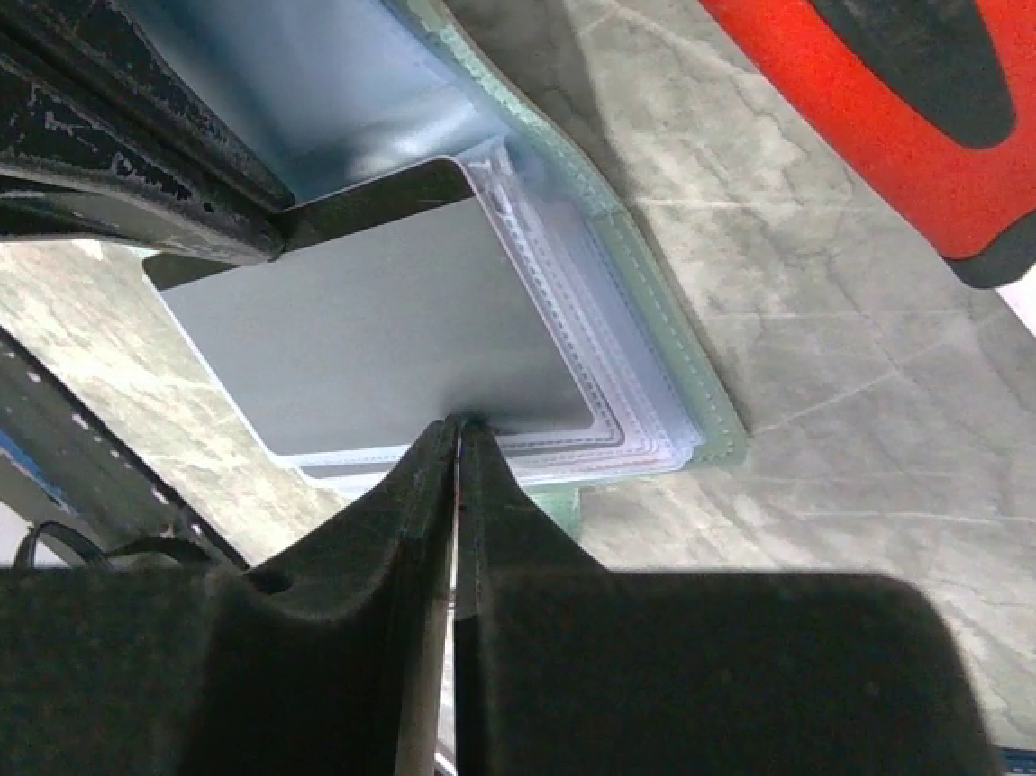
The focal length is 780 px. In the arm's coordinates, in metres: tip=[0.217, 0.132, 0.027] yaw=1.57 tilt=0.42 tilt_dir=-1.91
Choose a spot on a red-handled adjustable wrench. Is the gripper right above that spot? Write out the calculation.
Red-handled adjustable wrench: at (943, 29)
Going straight down, the gripper lands at: (504, 361)
Error right in the image ~ 0.056 m
Error up in the image ~ 0.083 m
Image right, in the arm's axes = (cos(yaw), sin(yaw)) = (cos(1.57), sin(1.57)) = (0.001, 1.000)
Image up, in the arm's axes = (-sin(yaw), cos(yaw)) = (-1.000, 0.001)
Move = error right * image right + error up * image up = 0.056 * (0.001, 1.000) + 0.083 * (-1.000, 0.001) = (-0.083, 0.056) m
Target = tip + move = (0.217, 0.132) + (-0.083, 0.056) = (0.134, 0.188) m
Length of the move = sqrt((-0.083)**2 + 0.056**2) = 0.100 m
Lined up (within 0.02 m)? 0.100 >= 0.02, so no
